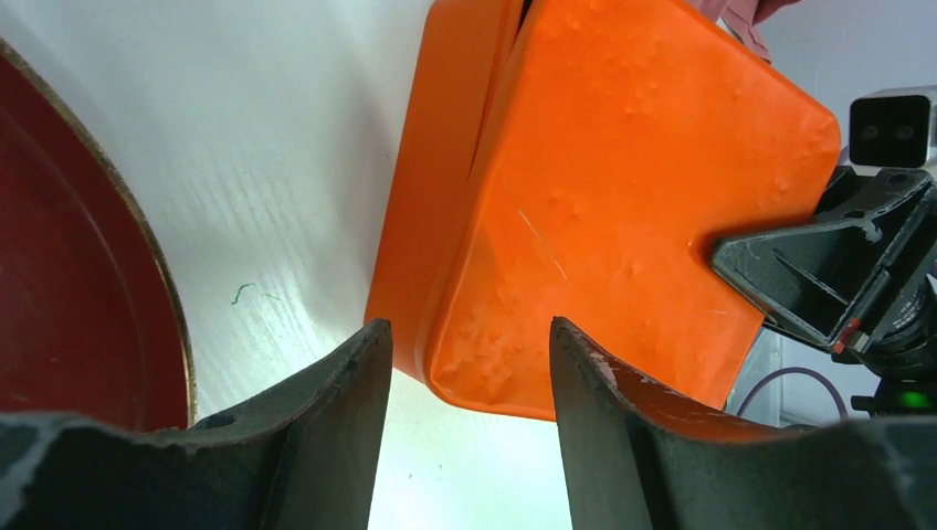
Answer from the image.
[request] Lateral shift needed to align the end effector with the red plate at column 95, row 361 (centimeters)? Answer in a sentence.
[reply] Relative to the jaws, the side-to-side position of the red plate is 12.2 centimeters to the left.
[request] Range to the red plate (centimeters)? Answer in a sentence.
[reply] From the viewpoint of this photo, the red plate is 15.4 centimeters away.
